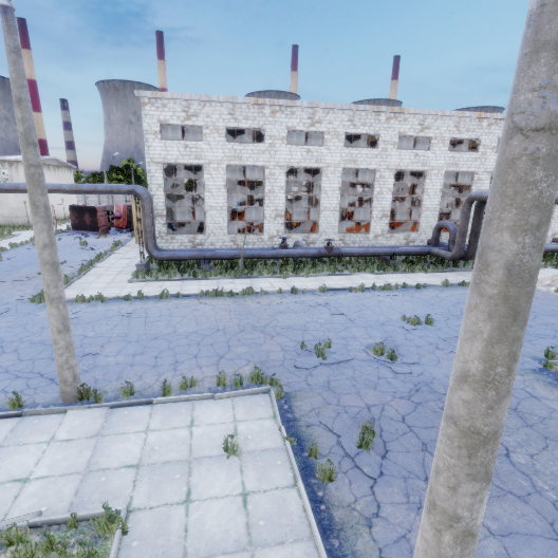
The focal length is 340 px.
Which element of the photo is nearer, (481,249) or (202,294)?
(481,249)

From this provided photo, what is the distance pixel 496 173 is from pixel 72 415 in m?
9.35

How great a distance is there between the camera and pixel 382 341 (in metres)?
12.1

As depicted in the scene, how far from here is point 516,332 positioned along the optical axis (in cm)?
234

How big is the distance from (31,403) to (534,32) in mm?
11053

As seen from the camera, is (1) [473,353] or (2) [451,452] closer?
(1) [473,353]

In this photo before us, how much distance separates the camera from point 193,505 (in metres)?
5.81

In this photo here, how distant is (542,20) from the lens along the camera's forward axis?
196 centimetres

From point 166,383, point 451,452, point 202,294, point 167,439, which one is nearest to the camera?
point 451,452

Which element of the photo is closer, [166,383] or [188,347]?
[166,383]

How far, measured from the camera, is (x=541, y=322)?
14.7 m

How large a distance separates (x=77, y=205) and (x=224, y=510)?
39.4m

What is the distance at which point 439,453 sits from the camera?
9.22 feet

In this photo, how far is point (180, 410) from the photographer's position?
830 centimetres

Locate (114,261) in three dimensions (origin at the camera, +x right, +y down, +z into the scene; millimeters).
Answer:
(-11999, -1263, 24369)

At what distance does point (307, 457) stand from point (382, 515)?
1729mm

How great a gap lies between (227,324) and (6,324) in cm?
867

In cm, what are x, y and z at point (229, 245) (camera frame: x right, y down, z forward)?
(-388, -260, 2647)

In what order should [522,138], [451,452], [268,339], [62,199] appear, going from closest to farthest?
[522,138] < [451,452] < [268,339] < [62,199]

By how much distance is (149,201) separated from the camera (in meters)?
20.4

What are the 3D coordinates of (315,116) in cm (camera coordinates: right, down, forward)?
(266, -1198, 2535)

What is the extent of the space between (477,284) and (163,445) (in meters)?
7.08

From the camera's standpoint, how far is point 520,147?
211cm
